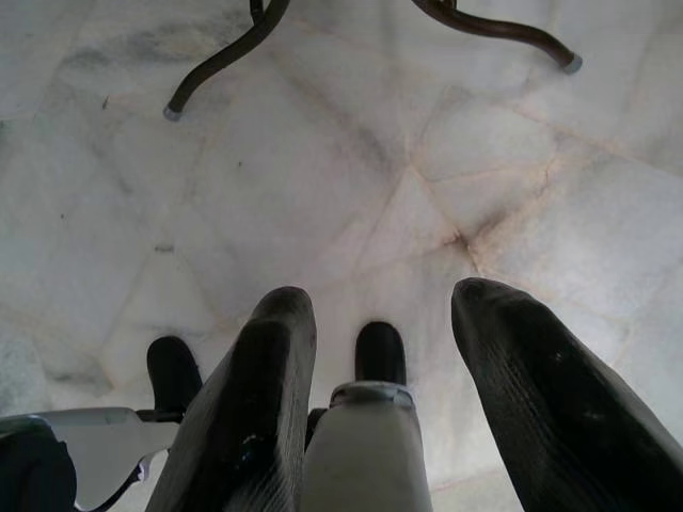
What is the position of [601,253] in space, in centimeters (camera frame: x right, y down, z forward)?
(37.3, 0.3, 61.2)

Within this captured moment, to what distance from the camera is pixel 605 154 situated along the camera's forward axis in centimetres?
62.5

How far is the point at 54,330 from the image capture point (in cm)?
68.1

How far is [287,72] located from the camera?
0.683 metres

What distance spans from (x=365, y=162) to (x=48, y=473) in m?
0.518

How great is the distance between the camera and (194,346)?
658mm

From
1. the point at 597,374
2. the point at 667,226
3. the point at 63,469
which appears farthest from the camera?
the point at 667,226

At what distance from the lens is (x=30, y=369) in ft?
2.217

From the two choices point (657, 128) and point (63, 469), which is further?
point (657, 128)

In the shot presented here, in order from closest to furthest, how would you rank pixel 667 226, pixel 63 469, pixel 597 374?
pixel 597 374, pixel 63 469, pixel 667 226

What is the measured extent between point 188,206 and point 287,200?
0.534ft

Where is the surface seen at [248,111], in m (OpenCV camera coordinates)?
(-0.150, -0.224, 0.687)

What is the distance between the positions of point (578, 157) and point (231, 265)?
0.546 metres

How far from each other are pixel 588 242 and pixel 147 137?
705 mm

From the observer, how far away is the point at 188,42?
0.717 m

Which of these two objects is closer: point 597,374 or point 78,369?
point 597,374

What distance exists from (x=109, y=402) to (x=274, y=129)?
495 millimetres

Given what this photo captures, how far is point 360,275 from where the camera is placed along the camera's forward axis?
638 mm

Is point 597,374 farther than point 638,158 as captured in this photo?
No

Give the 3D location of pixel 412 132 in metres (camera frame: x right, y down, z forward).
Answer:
(0.108, -0.180, 0.652)

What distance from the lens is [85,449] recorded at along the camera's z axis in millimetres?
372

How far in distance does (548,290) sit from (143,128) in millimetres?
683

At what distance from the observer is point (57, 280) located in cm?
69.1
